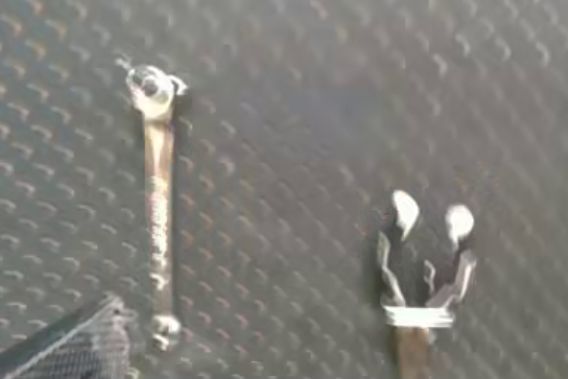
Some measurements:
(1) Can you tell me the distance from the gripper's fingers to the wrench at (156, 86) (metres)?
Solution: About 0.245 m.
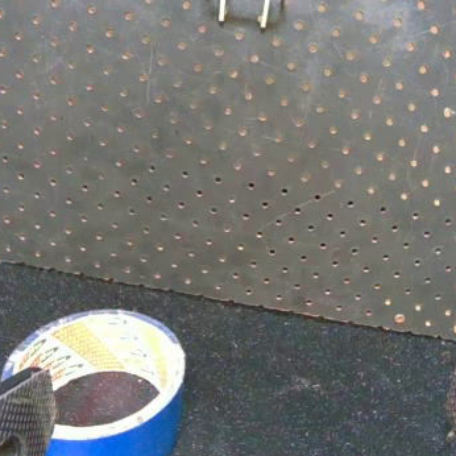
(2) Can you tell me the distance from the gripper's fingers to the tape roll (metres)?
Solution: About 0.193 m.
